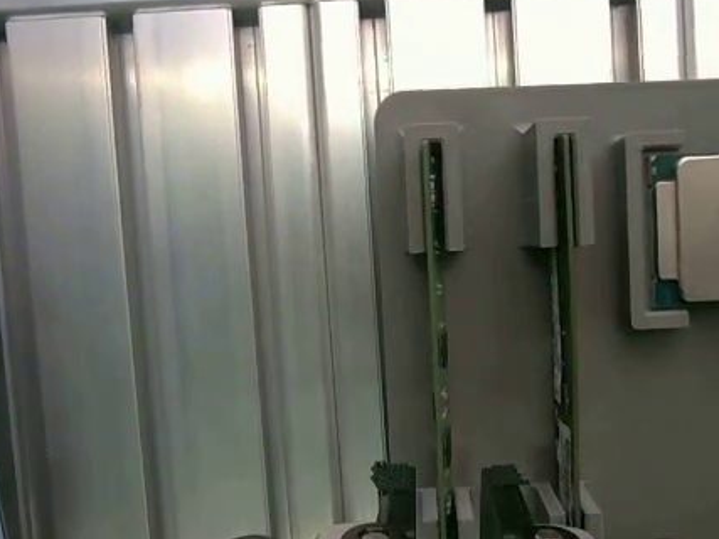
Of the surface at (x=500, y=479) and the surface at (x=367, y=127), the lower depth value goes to the surface at (x=500, y=479).
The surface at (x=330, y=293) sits 21.5 centimeters from the camera.
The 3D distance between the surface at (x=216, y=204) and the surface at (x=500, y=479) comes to 12.5 centimeters.
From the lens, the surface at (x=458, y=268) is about 20.4 centimeters away.
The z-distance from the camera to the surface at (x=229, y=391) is 21.8 centimeters.
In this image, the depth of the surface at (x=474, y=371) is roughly 20.3 centimeters.
